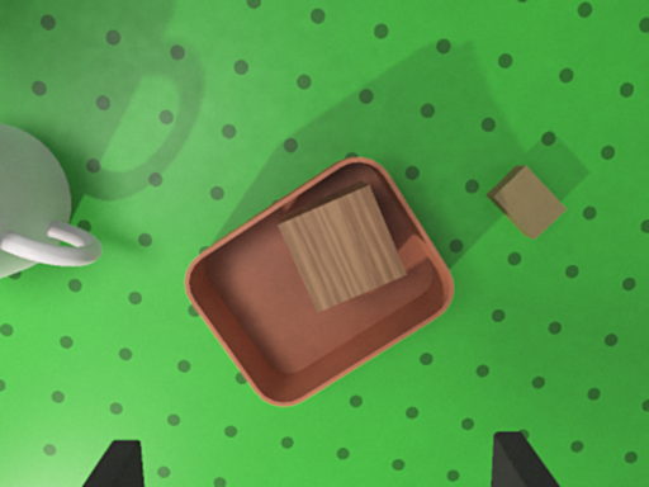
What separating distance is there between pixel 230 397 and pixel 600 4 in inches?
12.77

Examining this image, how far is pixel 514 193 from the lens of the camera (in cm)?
30.7

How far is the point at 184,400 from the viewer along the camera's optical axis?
34.0cm

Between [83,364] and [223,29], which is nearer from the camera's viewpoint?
[223,29]

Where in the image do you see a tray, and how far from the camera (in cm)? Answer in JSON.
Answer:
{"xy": [280, 308], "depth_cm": 32.9}

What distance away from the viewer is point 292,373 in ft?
1.10

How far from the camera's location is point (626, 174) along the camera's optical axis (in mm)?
321

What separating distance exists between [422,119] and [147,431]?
26.2 centimetres

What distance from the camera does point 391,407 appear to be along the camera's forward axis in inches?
13.51

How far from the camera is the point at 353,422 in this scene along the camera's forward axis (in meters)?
0.34

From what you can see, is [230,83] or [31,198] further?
[230,83]

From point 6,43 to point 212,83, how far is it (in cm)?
11.9

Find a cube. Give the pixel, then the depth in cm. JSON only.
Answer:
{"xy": [341, 246], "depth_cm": 27.2}

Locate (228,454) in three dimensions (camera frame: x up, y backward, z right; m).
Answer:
(-0.138, -0.347, -0.063)

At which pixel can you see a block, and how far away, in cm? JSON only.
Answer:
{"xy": [526, 202], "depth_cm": 30.8}

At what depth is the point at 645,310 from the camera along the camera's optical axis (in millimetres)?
335

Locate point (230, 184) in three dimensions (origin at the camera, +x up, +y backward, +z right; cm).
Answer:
(3.5, -31.9, -5.7)

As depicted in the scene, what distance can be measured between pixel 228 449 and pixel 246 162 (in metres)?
0.18

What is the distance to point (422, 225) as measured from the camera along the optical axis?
32.5 centimetres

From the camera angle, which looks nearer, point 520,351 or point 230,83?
point 230,83
